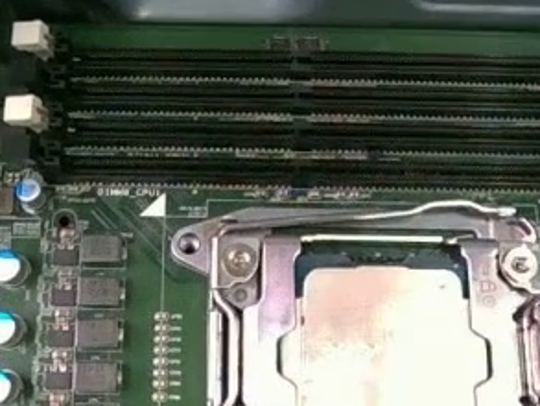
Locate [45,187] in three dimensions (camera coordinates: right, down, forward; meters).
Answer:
(-0.058, -0.004, 0.185)

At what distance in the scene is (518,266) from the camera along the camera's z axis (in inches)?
7.37

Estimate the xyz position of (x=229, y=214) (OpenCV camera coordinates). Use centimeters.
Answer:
(-1.1, 0.3, 18.8)

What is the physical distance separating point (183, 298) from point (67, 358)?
32 millimetres

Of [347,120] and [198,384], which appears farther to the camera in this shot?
[347,120]

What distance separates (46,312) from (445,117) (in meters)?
0.116

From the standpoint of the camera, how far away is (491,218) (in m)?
0.192

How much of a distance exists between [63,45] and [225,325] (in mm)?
82

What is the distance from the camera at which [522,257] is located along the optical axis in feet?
0.616

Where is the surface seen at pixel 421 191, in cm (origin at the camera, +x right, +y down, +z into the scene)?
(3.9, -0.3, 19.6)

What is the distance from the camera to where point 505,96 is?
20.2 cm

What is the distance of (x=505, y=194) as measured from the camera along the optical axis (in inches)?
7.81

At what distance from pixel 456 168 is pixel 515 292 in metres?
0.035

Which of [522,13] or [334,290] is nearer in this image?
[334,290]

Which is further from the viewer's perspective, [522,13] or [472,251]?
[522,13]

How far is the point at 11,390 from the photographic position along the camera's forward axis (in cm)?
16.6

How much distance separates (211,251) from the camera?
0.183 meters

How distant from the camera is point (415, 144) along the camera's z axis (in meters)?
0.197

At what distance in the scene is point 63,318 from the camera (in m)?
0.177

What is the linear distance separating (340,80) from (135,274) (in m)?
0.076

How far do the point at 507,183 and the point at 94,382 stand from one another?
0.116 m
